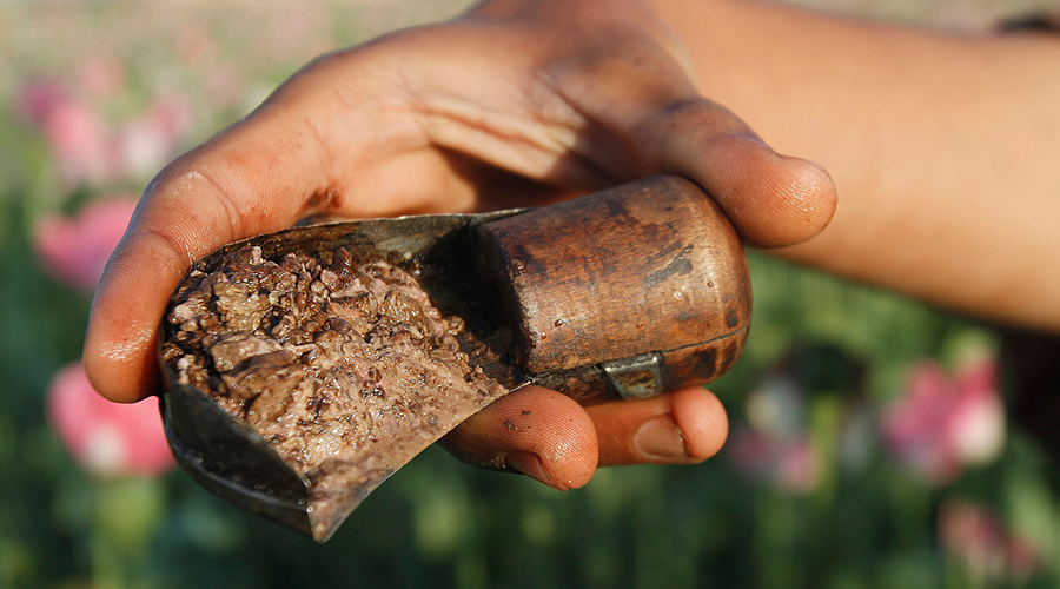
**Which one is more distant from the lens: the curved metal blade at pixel (x=250, y=451) or the surface at (x=675, y=144)?**
the surface at (x=675, y=144)

**how far is the surface at (x=675, y=144) from the curved metal blade at pixel (x=250, y=451) in real life**
9.1 centimetres

**How far away from the viewer does the wooden handle at pixel (x=623, y=289) sit?**
20.6 centimetres

